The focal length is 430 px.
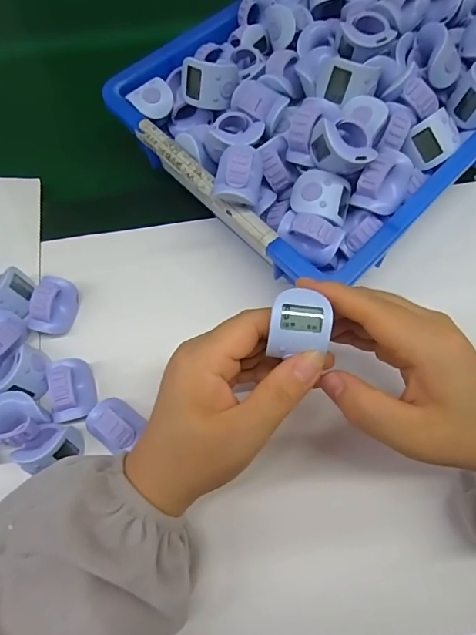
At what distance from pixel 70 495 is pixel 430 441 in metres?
0.177

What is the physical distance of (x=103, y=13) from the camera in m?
1.440

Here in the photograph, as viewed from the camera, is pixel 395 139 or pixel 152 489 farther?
pixel 395 139

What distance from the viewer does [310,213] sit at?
28.3 centimetres

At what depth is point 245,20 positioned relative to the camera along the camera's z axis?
363 millimetres

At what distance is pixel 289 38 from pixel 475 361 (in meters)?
0.275

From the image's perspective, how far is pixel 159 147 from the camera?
0.311 meters

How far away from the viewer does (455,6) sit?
327 mm

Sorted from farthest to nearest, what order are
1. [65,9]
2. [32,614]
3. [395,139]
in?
[65,9]
[395,139]
[32,614]

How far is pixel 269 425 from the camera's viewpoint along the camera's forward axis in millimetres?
211

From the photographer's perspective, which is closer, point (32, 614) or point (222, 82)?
point (32, 614)

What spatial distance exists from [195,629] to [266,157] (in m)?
0.306

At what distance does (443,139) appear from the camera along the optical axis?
29.4 cm

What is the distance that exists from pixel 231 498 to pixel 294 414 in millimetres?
69

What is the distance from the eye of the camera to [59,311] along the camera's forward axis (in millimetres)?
318

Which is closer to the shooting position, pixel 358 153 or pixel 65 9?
pixel 358 153

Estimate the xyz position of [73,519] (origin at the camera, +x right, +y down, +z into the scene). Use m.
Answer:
(-0.077, 0.095, 0.204)

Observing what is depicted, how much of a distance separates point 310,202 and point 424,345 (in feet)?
0.408

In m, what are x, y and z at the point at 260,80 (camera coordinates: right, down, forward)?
(0.017, -0.175, 0.320)

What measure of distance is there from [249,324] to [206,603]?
18.1 centimetres

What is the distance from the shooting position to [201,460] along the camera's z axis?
0.211m

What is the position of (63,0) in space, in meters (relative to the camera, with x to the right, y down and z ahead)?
(-0.586, -1.064, 1.456)

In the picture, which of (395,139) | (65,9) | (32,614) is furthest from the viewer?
(65,9)
